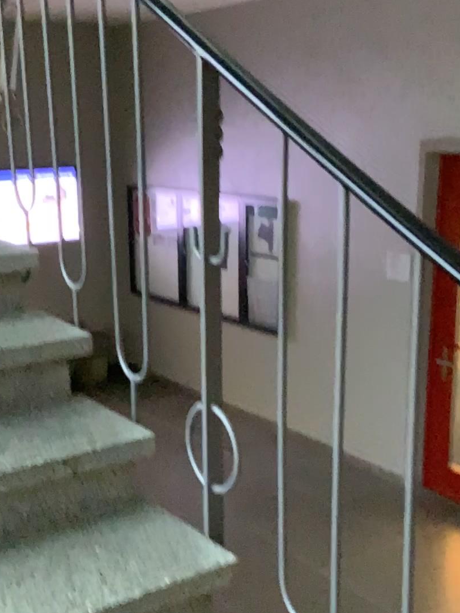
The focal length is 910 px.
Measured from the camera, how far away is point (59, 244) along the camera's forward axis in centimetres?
229

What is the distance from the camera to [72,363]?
2.19m

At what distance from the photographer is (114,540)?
1.78 metres

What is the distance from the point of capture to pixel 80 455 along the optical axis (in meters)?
1.79

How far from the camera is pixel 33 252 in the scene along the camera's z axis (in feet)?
7.42

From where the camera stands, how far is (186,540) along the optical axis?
1.77 metres

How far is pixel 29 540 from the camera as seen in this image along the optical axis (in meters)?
1.75
